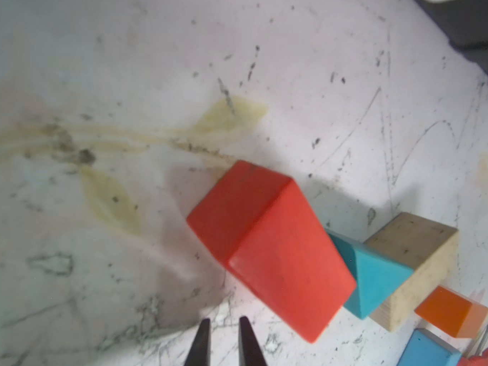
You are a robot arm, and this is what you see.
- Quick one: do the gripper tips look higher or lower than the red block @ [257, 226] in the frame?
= lower
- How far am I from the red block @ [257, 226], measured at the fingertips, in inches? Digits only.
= 2.2
